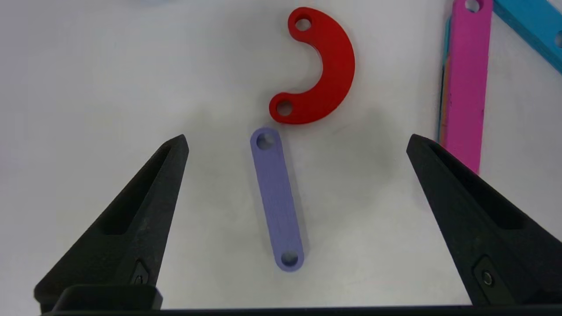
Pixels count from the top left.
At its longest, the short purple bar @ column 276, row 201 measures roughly 8.7 cm.
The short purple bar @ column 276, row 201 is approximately 1.9 cm in width.
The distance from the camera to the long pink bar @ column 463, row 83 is 15.7 cm.
